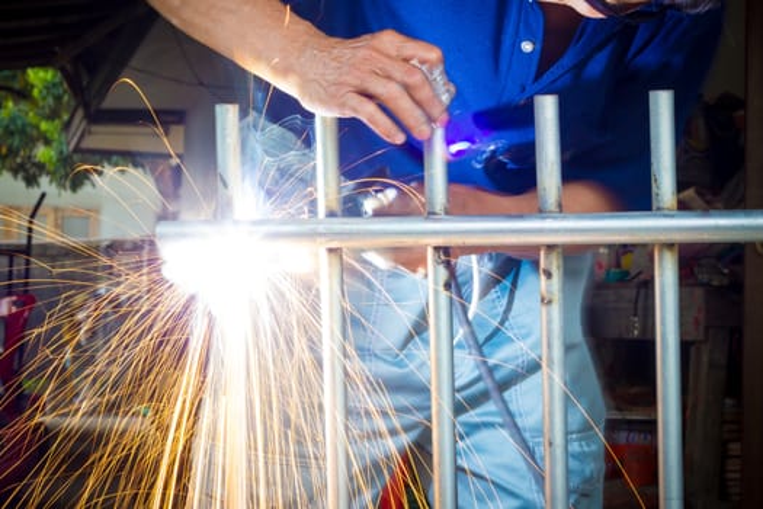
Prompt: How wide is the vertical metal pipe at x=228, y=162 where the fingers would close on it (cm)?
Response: That'd be about 2.6 centimeters.

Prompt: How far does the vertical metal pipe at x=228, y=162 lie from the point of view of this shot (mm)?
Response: Approximately 1365 millimeters.

